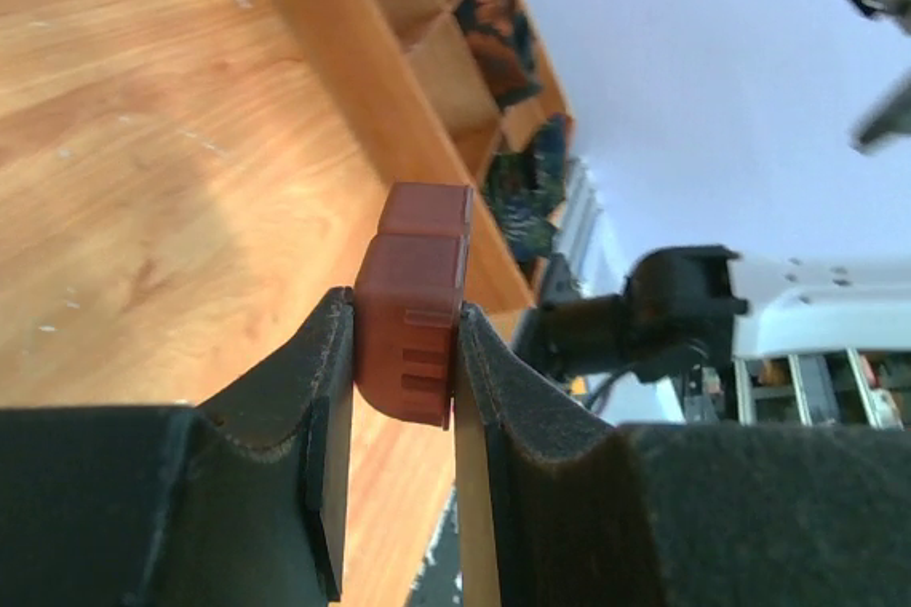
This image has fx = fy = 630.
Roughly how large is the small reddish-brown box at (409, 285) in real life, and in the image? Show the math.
True size: about 5.9 cm
Edge pixels: (395, 417), (420, 185)
Size in the image = sqrt((420 - 395)^2 + (417 - 185)^2) = 233 px
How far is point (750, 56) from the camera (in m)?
0.65
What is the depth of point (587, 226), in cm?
72.3
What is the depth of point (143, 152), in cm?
23.4
